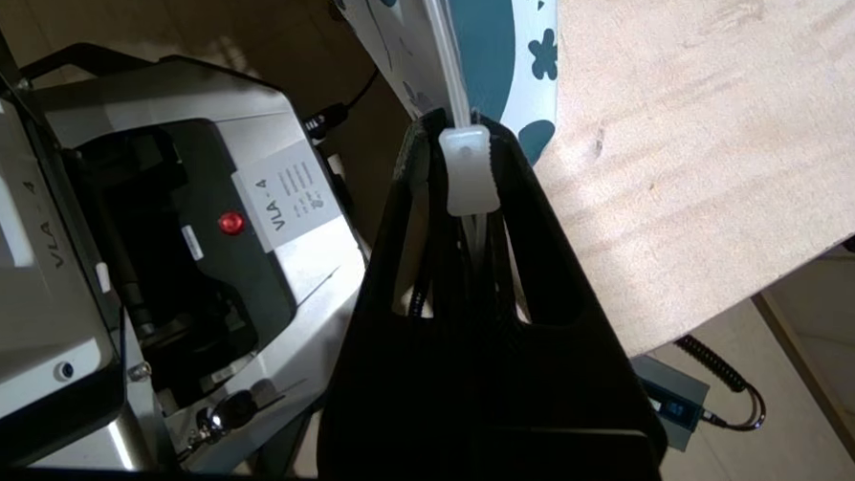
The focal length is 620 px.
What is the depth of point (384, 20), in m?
0.13
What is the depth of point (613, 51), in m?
0.22
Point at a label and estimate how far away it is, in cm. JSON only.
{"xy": [285, 191], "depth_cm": 72.0}
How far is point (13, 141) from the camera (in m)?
0.40
